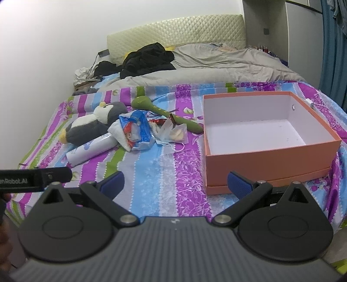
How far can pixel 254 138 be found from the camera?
47.6cm

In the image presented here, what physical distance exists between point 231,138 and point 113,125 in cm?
40.7

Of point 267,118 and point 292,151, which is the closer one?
point 292,151

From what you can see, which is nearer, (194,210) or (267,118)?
(194,210)

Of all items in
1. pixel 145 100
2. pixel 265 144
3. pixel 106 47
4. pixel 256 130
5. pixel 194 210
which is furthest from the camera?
pixel 106 47

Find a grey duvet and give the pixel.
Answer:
(206, 65)

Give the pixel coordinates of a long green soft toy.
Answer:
[164, 113]

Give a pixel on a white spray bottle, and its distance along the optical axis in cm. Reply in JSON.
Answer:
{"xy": [91, 149], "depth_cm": 52.3}

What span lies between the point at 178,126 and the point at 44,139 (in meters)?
0.84

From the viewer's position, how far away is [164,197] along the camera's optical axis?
357 millimetres

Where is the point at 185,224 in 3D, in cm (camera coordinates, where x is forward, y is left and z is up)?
(5.9, -0.4, -3.6)

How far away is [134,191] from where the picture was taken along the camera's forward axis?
1.278ft

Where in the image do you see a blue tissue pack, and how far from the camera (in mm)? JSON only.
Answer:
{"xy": [137, 130], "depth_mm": 536}

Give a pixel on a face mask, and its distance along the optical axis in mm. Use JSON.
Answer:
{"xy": [168, 141], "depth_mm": 533}

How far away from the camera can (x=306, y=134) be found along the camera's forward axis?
379 millimetres

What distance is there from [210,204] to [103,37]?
7.805 feet

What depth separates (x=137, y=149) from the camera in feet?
1.71

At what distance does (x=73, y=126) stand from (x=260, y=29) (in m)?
2.35

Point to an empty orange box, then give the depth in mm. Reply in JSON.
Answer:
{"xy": [271, 163], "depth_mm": 271}

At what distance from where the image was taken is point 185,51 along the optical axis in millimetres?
1155

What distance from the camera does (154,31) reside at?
172.2 cm

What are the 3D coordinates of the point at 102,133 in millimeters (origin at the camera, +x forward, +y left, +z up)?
(611, 297, 6)

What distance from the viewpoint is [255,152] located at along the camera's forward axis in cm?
26.4
